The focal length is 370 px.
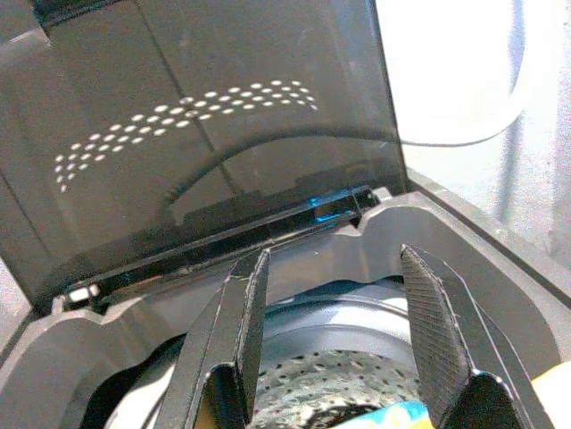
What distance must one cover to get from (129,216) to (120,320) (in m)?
0.11

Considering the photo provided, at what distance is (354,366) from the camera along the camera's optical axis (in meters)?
0.48

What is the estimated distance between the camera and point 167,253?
401 millimetres

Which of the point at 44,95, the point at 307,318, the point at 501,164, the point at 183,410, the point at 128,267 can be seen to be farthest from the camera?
the point at 501,164

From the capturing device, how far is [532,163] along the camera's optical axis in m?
0.65

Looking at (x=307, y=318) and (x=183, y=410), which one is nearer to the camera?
(x=183, y=410)

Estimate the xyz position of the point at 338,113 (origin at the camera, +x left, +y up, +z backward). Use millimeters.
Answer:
(-54, 105, -382)

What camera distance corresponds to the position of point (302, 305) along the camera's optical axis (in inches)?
18.98

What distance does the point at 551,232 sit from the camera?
2.391 ft

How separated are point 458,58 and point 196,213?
0.47m

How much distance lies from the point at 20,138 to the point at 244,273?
36.3 centimetres

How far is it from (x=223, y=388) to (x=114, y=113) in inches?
13.78

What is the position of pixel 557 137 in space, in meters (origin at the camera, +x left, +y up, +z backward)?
(-0.479, 0.136, -0.637)

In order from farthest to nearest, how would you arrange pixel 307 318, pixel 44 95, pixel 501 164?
pixel 501 164, pixel 307 318, pixel 44 95

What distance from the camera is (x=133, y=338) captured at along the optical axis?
0.40m

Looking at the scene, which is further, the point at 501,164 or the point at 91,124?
the point at 501,164

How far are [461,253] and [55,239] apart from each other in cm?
40.3

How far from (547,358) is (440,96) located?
0.46 metres

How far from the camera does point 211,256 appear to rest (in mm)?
407

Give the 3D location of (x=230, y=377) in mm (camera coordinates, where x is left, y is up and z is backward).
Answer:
(11, -31, -69)

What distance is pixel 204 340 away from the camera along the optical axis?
0.07 metres

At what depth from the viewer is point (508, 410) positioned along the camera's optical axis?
0.202 feet

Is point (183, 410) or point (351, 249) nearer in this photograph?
point (183, 410)
